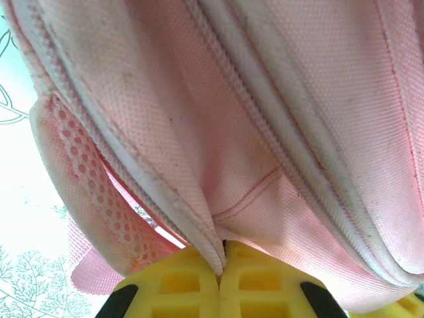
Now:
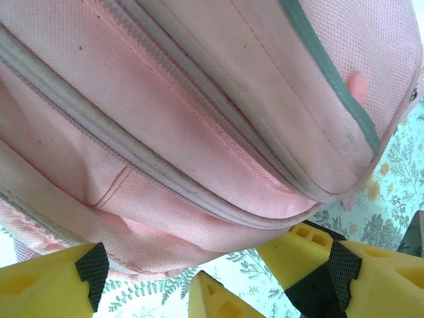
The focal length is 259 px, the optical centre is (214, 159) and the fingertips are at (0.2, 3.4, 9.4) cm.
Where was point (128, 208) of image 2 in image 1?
[254, 230]
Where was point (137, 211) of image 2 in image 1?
[265, 235]
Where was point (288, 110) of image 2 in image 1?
out of view
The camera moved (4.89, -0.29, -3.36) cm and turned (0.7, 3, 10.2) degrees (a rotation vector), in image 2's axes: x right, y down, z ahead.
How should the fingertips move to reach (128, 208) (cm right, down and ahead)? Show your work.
Match in image 1: (254, 230)
Lens distortion: small
Corrected for the turn = (254, 230) rotated by (-0.7, -3, -10.2) degrees = (253, 226)
Shift in x = 253 - 128 = 125 px
Pixels from centre = 253 - 214 = 39 px
Depth = (focal length * move right - pixels from centre * move ahead) / shift = (259 * 4.89 - 39 * (-3.36)) / 125 = (1266.51 - (-131.04)) / 125 = 1397.55 / 125 = 11.2 cm
Right of the camera = (x - centre x) * depth / focal length = (128 - 214) * 11.2 / 259 = -3.7 cm
Down from the camera = (y - centre y) * depth / focal length = (208 - 159) * 11.2 / 259 = 2.1 cm
From the fingertips = (right, down, depth) - fingertips = (-3.7, 2.1, 11.2) - (0.2, 3.4, 9.4) = (-3.9, -1.3, 1.8) cm
Between the fingers? no
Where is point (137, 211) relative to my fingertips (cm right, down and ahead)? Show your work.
Match in image 1: (265, 235)
Lens distortion: small
Corrected for the turn = (265, 235) rotated by (-0.7, -3, -10.2) degrees = (264, 229)
Shift in x = 264 - 137 = 127 px
Pixels from centre = 264 - 214 = 50 px
Depth = (focal length * move right - pixels from centre * move ahead) / shift = (259 * 4.89 - 50 * (-3.36)) / 127 = (1266.51 - (-168)) / 127 = 1434.51 / 127 = 11.3 cm
Right of the camera = (x - centre x) * depth / focal length = (137 - 214) * 11.3 / 259 = -3.4 cm
Down from the camera = (y - centre y) * depth / focal length = (211 - 159) * 11.3 / 259 = 2.3 cm
From the fingertips = (right, down, depth) - fingertips = (-3.4, 2.3, 11.3) - (0.2, 3.4, 9.4) = (-3.6, -1.1, 1.9) cm
Between the fingers? no
